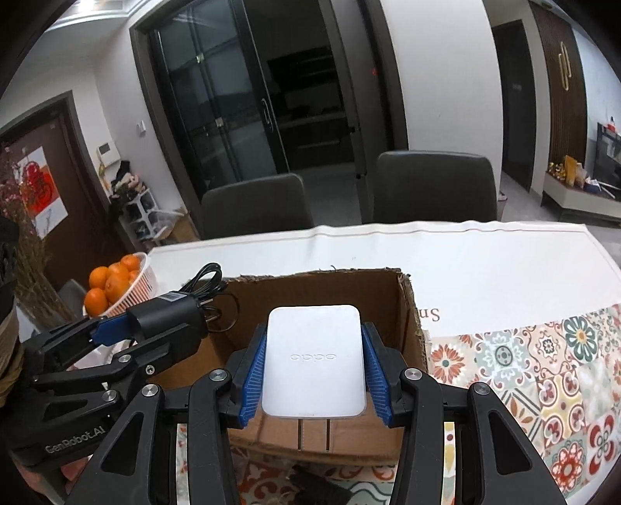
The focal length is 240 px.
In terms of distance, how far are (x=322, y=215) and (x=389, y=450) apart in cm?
202.7

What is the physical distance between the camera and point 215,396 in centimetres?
6.5

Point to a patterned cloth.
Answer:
(543,373)

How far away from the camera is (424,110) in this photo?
921mm

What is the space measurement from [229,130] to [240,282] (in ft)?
4.76

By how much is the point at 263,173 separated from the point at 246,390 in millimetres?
1570

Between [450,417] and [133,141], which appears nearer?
[450,417]

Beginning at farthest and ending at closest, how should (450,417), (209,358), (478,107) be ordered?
1. (478,107)
2. (209,358)
3. (450,417)

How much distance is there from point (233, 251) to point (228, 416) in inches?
21.53

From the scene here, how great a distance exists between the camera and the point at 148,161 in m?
1.36

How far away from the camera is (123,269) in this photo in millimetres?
446

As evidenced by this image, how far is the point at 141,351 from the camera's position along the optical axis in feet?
0.29

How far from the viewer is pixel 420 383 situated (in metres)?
0.07

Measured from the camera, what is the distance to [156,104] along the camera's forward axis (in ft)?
3.54

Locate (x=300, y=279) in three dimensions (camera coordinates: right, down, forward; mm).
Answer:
(-12, 11, 210)

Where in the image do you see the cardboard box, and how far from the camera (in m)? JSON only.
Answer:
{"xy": [322, 288], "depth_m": 0.209}

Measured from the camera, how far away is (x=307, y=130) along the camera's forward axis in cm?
277.8

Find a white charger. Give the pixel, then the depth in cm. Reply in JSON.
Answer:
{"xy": [314, 361], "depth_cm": 9.5}

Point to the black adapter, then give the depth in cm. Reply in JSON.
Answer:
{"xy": [171, 315], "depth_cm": 11.4}

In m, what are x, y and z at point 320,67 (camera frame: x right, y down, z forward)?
(0.081, -2.598, 2.295)

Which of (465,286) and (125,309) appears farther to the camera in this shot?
(125,309)
